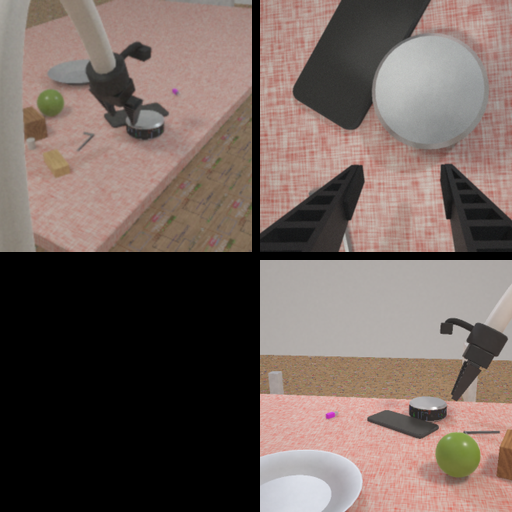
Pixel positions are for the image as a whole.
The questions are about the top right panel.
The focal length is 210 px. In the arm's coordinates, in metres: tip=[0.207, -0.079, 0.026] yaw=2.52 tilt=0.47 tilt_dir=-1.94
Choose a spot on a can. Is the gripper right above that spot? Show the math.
Can: pixel (430, 91)
Spot straight below the gripper: (414, 162)
Error right in the picture ≈ 0.018 m
Error up in the picture ≈ 0.054 m
Picture right, in the arm's axes = (cos(yaw), sin(yaw)) = (cos(2.52), sin(2.52)) = (-0.813, 0.582)
Picture up, in the arm's axes = (-sin(yaw), cos(yaw)) = (-0.582, -0.813)
Move = error right · picture right + error up · picture up = 0.018 · (-0.813, 0.582) + 0.054 · (-0.582, -0.813) = (-0.046, -0.033) m
New position = tip + move = (0.207, -0.079) + (-0.046, -0.033) = (0.161, -0.112) m
Length of the move = √((-0.046)² + (-0.033)²) = 0.057 m
Lined up (within 0.02 m)? 0.057 ≥ 0.02, so no
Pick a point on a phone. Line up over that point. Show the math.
Phone: pixel (354, 57)
Spot straight below the gripper: (414, 162)
Error right in the picture ≈ -0.051 m
Error up in the picture ≈ 0.093 m
Picture right, in the arm's axes = (cos(yaw), sin(yaw)) = (cos(2.52), sin(2.52)) = (-0.813, 0.582)
Picture up, in the arm's axes = (-sin(yaw), cos(yaw)) = (-0.582, -0.813)
Move = error right · picture right + error up · picture up = -0.051 · (-0.813, 0.582) + 0.093 · (-0.582, -0.813) = (-0.013, -0.105) m
New position = tip + move = (0.207, -0.079) + (-0.013, -0.105) = (0.194, -0.184) m
Length of the move = √((-0.013)² + (-0.105)²) = 0.106 m
Lined up before the move (within 0.02 m)? 0.106 ≥ 0.02, so no
